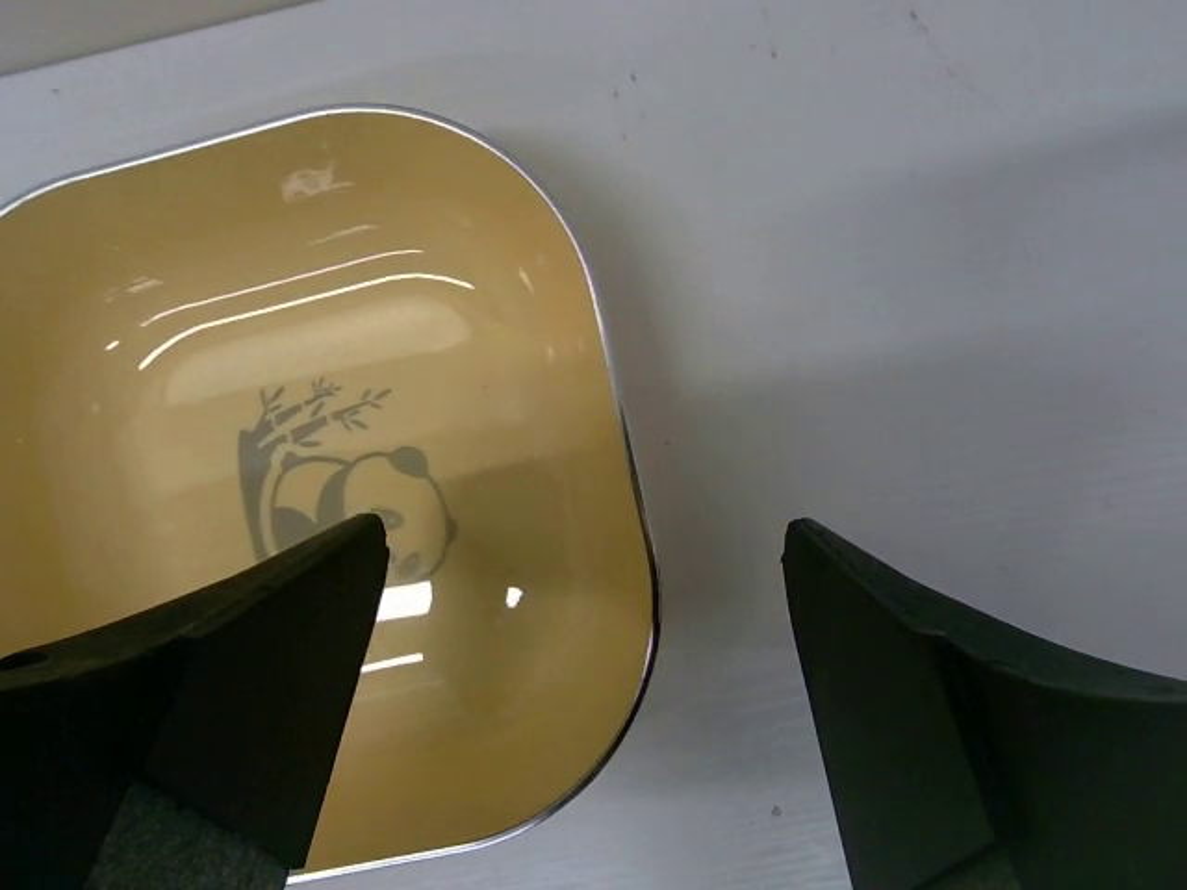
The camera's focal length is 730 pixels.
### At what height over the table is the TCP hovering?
1.9 centimetres

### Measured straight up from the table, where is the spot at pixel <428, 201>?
1.6 centimetres

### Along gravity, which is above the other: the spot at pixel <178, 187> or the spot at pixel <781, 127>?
the spot at pixel <178, 187>

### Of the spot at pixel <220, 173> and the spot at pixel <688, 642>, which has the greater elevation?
the spot at pixel <220, 173>

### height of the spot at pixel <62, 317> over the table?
1.6 centimetres

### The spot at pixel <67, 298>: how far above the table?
1.8 centimetres

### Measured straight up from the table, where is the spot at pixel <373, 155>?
2.5 centimetres

